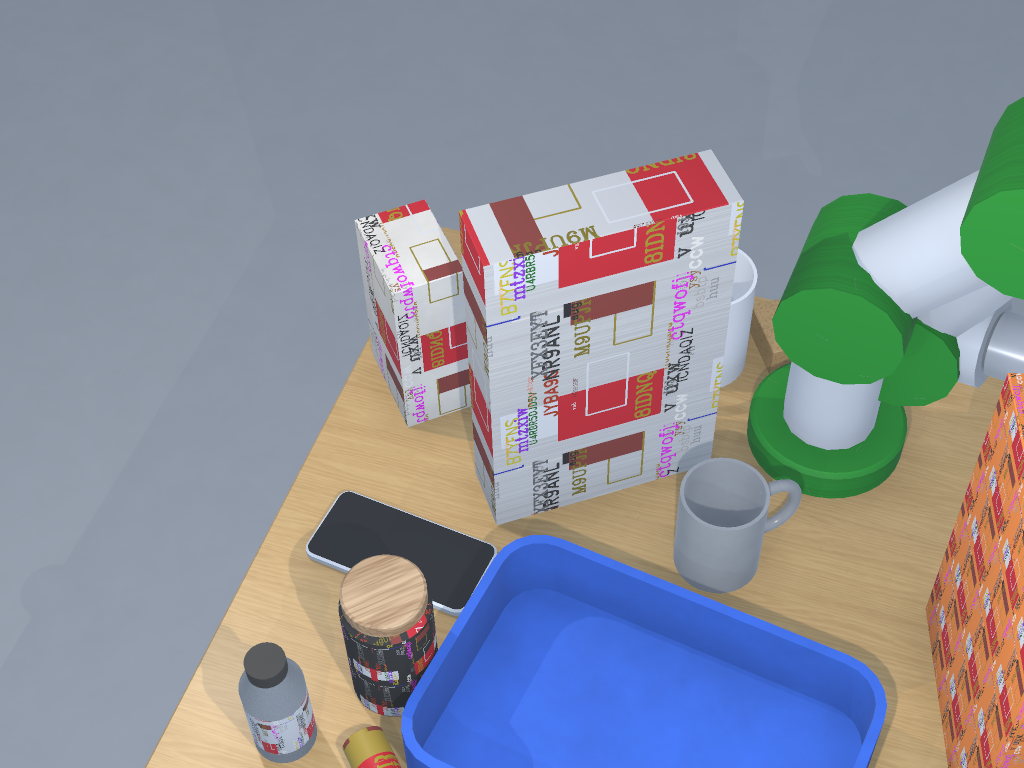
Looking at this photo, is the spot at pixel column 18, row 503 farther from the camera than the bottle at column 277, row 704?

yes

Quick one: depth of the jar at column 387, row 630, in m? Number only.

1.09

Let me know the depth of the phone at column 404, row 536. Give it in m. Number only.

1.28

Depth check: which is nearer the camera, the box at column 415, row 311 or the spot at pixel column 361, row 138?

box at column 415, row 311

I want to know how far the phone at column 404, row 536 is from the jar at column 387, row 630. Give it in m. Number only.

0.20

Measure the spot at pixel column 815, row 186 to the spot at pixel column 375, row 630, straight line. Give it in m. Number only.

1.60

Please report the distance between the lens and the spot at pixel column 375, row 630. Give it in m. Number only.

1.09

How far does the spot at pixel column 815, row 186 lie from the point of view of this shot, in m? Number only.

2.49

